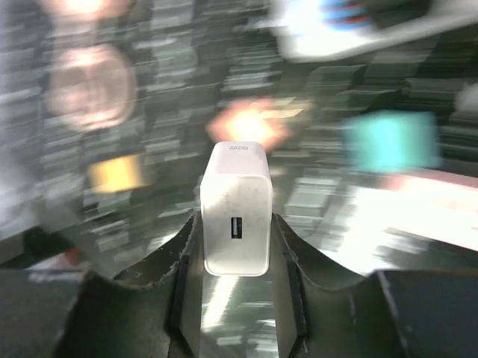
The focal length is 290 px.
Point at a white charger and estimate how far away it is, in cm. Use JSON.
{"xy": [236, 186], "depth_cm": 12.6}
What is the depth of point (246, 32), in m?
0.269
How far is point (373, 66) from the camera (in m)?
0.226
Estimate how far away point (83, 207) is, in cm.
44.5
